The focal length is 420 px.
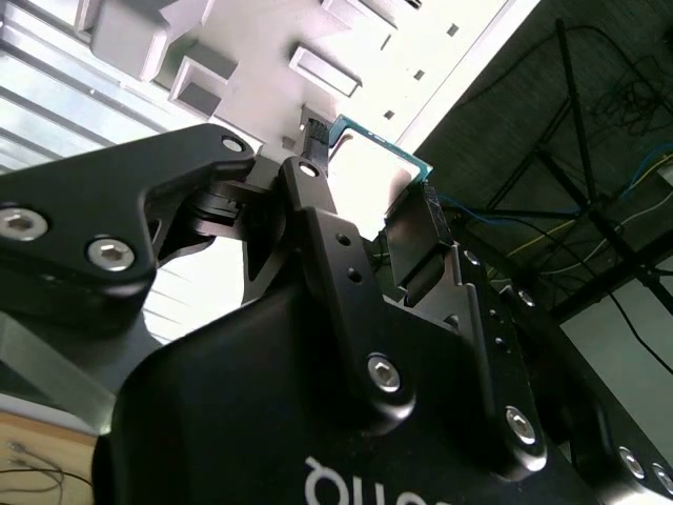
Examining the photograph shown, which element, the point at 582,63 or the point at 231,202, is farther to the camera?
the point at 582,63

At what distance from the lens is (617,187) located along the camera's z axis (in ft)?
4.453

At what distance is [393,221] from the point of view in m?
0.159

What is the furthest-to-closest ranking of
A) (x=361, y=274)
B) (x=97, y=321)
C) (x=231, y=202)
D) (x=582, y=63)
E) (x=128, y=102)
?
(x=582, y=63) > (x=128, y=102) > (x=231, y=202) > (x=361, y=274) > (x=97, y=321)

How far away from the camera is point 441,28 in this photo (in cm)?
31.7

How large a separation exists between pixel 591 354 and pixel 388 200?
1331mm

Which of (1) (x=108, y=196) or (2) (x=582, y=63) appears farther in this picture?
(2) (x=582, y=63)

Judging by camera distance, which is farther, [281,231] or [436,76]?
[436,76]

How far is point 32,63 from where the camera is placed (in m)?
0.331

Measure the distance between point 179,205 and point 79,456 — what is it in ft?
3.913

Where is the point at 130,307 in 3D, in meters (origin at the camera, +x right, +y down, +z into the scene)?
(-0.033, 0.009, 0.066)

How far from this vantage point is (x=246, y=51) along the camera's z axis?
0.320 meters

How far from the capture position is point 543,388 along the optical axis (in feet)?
0.359

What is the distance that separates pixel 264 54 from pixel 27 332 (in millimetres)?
308

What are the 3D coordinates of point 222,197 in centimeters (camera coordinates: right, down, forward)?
(-2.8, -1.4, 10.6)

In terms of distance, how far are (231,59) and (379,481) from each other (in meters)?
0.332

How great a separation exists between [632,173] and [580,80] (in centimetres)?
39.2

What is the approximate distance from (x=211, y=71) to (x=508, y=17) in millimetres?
224

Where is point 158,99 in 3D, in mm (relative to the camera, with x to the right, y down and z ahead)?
(-149, -128, 350)

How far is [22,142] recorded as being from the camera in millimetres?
374

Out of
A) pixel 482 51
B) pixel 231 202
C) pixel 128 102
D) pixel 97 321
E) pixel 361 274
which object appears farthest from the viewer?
pixel 128 102

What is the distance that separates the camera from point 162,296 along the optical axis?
0.499m

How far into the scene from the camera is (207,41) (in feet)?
1.035
